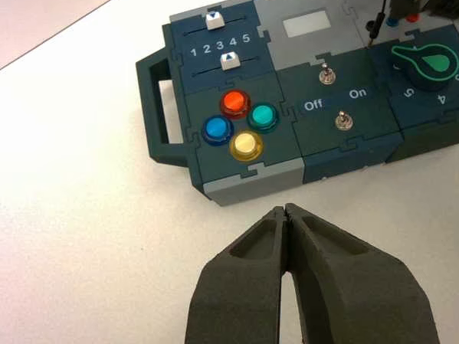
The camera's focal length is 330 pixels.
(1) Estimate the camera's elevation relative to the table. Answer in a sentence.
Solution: The camera is 38.6 centimetres above the table.
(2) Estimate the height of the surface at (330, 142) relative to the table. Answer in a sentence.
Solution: The surface at (330, 142) is 8.1 centimetres above the table.
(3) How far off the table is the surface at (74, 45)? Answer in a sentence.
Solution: Measured up from the table, the surface at (74, 45) is at 0.0 centimetres.
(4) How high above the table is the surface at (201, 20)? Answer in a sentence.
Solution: Measured up from the table, the surface at (201, 20) is at 7.8 centimetres.
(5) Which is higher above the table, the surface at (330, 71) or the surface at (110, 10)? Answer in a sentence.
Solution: The one that's higher is the surface at (330, 71).
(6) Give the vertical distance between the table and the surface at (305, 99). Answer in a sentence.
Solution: Relative to the table, the height of the surface at (305, 99) is 8.1 centimetres.
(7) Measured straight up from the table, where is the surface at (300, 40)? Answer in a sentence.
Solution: Measured up from the table, the surface at (300, 40) is at 7.9 centimetres.
